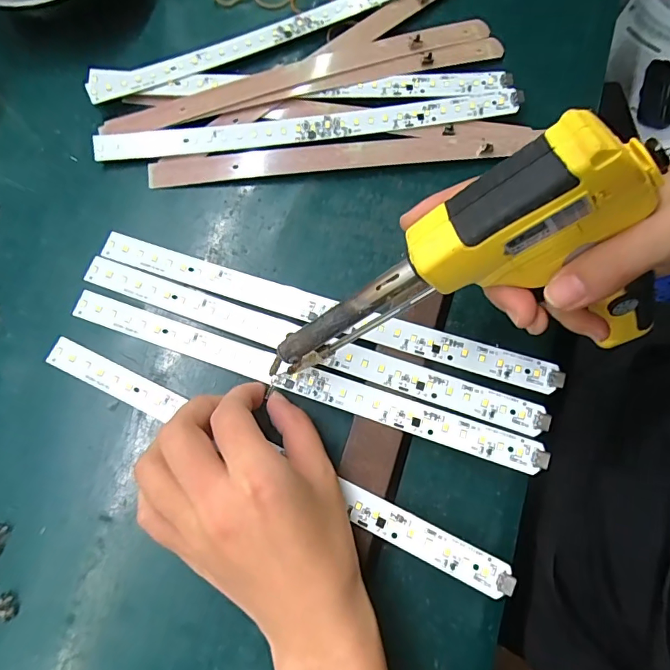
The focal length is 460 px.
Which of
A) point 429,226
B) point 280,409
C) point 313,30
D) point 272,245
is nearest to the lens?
point 429,226

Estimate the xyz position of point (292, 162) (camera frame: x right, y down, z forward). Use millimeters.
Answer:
(-28, -115, 304)

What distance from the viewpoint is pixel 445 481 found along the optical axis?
0.266 m

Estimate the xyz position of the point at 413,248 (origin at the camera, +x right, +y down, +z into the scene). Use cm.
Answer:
(3.2, -3.5, 18.6)

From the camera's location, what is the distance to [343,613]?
0.665 ft

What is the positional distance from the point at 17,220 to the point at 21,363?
0.095 metres

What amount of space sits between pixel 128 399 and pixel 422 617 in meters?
0.207

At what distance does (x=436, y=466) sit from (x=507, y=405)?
2.18 inches

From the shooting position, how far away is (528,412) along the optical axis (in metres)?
0.244

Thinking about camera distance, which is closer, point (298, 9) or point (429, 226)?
point (429, 226)

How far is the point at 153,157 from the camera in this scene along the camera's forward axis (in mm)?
309

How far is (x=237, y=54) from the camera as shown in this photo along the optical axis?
0.324 meters

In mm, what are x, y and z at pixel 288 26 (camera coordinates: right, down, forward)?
(-34, -225, 330)

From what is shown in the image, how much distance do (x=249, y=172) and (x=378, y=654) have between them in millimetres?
280

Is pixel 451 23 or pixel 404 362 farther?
pixel 451 23

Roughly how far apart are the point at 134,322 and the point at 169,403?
57 millimetres

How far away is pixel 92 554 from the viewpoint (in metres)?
0.259

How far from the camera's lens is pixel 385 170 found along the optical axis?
0.306 metres

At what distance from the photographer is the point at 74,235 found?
29.9 cm

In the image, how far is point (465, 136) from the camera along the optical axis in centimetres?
30.7

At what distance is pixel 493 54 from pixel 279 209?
0.642ft

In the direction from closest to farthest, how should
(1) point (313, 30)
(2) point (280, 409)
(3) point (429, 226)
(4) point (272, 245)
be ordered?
(3) point (429, 226) < (2) point (280, 409) < (4) point (272, 245) < (1) point (313, 30)
